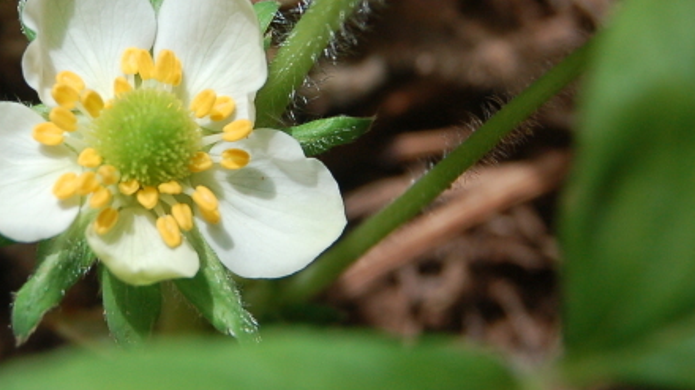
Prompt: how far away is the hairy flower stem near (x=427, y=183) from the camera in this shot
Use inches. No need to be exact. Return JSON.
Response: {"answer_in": 4}

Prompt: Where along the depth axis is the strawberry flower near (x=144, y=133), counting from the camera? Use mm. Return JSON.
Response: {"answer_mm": 90}

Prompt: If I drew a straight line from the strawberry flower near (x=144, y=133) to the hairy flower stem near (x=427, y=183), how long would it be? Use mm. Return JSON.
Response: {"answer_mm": 20}

